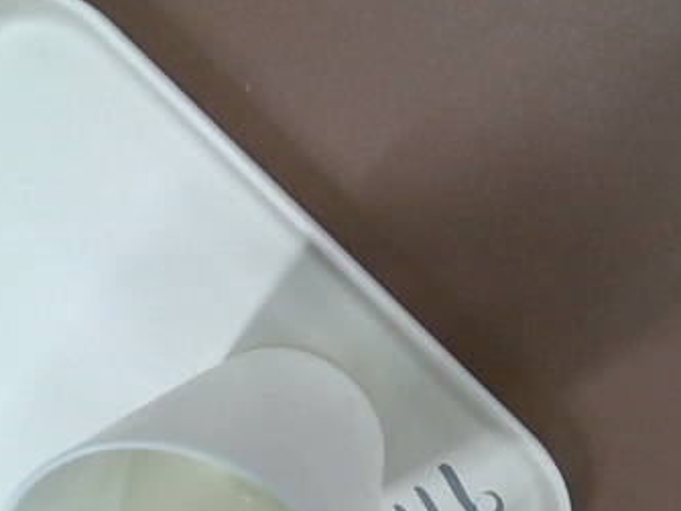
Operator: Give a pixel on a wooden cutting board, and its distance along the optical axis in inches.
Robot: I can't spot any wooden cutting board.
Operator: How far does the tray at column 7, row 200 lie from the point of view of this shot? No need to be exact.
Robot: About 9 in
